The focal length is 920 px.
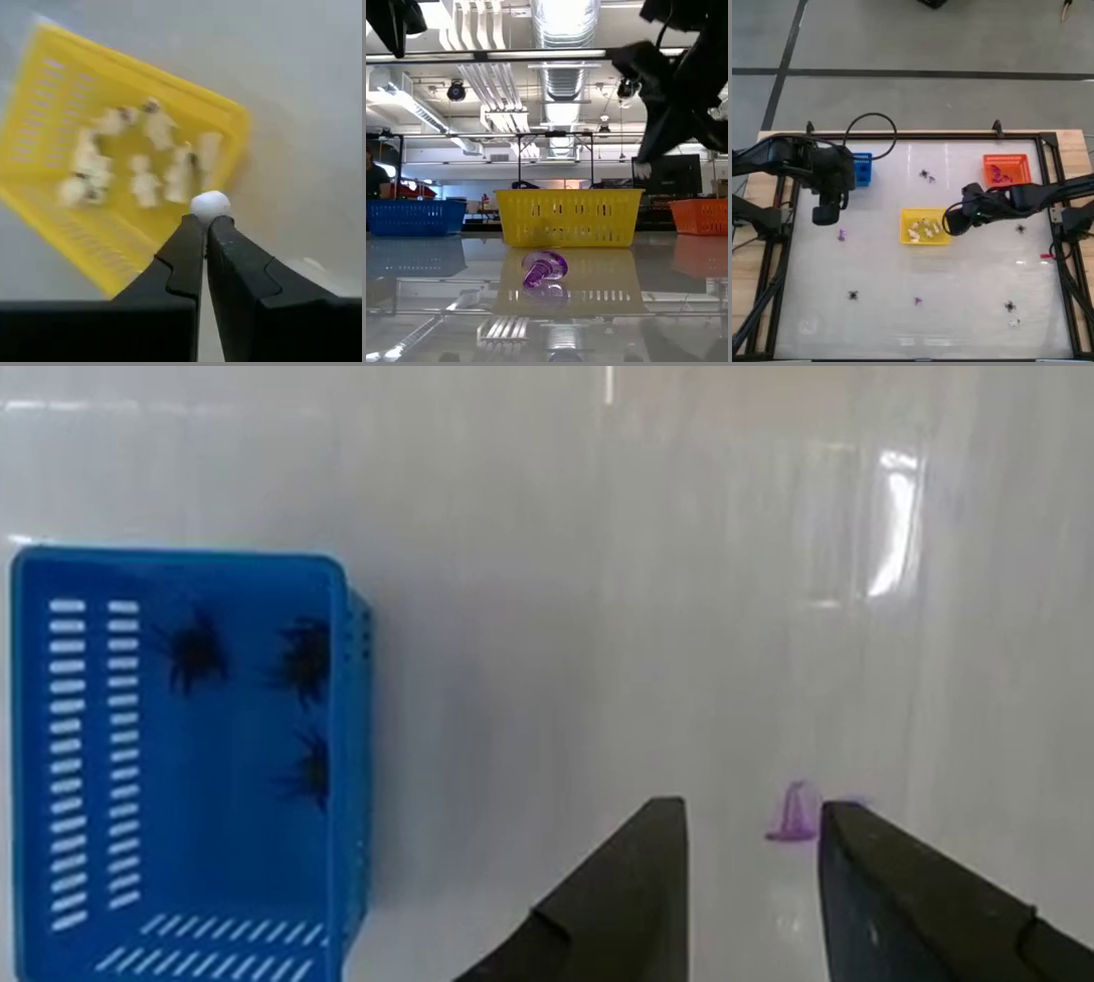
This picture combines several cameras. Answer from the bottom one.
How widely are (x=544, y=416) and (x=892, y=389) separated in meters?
0.128

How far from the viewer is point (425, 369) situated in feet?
1.151

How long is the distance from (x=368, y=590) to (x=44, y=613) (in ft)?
0.348

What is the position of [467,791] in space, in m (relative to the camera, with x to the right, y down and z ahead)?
(-0.029, 0.045, 0.360)

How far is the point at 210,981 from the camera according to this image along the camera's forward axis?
1.079 feet

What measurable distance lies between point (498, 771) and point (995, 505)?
0.210 m

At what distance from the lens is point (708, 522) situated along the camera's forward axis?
334 mm

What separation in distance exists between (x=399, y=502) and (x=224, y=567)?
0.235 ft

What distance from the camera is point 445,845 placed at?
363mm

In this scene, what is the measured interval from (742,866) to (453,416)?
0.202 metres

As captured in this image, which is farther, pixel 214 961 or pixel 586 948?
pixel 214 961

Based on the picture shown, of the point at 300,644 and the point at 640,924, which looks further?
the point at 300,644

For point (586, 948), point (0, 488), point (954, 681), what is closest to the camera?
point (586, 948)

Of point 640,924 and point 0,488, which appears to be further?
point 0,488

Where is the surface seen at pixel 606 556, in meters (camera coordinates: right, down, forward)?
(0.023, -0.044, 0.343)

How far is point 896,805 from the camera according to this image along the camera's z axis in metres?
0.328

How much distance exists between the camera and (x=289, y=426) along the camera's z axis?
14.27 inches

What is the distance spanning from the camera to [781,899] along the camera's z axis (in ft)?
1.111

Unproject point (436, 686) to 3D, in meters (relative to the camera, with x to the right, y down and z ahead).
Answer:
(-0.041, 0.005, 0.359)

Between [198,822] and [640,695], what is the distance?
0.179 meters

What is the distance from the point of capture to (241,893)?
1.230 ft

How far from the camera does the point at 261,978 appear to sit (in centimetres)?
32.9

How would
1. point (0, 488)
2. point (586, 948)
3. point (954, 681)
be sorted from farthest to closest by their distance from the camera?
point (0, 488) > point (954, 681) > point (586, 948)
